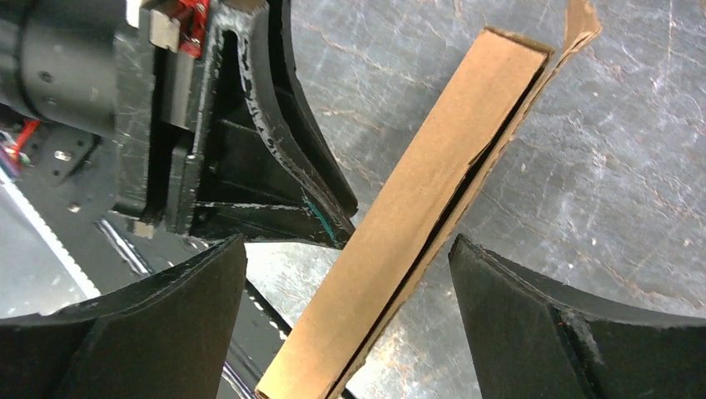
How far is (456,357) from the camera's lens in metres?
0.28

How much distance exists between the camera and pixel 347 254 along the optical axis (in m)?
0.16

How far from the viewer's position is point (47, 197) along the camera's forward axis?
36.3 centimetres

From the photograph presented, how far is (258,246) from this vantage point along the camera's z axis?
1.036 feet

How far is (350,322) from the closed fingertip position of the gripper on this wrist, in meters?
0.04

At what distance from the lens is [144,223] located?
13.6 cm

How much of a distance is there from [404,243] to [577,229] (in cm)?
18.0

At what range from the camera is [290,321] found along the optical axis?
0.31 meters

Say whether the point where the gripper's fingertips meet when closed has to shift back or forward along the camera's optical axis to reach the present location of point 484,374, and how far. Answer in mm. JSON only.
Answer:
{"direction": "back", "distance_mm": 40}

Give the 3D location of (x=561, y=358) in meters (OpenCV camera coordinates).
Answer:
(0.041, 0.031, 0.069)

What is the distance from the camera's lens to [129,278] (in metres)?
0.34

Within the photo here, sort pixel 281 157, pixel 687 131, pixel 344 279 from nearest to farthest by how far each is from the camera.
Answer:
pixel 281 157 → pixel 344 279 → pixel 687 131

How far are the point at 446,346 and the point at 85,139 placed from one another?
15.13 inches

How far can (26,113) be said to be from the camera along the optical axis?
0.415 ft

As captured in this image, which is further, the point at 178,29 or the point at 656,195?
the point at 656,195

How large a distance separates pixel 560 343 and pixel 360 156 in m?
0.24

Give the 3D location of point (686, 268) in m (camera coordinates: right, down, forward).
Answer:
(0.233, 0.047, 0.248)

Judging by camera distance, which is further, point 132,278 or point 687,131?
point 132,278

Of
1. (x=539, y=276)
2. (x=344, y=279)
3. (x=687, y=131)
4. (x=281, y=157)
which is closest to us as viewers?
(x=539, y=276)

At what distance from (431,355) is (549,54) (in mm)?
227

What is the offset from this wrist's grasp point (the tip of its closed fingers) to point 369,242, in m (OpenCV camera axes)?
(0.010, 0.002, 0.010)

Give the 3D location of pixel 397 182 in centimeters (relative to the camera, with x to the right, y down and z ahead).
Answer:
(2.0, -0.8, 15.9)

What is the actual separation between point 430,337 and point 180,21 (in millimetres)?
267

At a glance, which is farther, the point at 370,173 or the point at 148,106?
the point at 370,173

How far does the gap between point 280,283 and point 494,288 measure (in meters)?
0.24

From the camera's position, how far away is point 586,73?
26.7 cm

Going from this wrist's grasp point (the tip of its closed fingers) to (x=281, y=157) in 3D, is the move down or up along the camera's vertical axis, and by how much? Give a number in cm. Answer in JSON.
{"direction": "up", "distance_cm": 3.2}
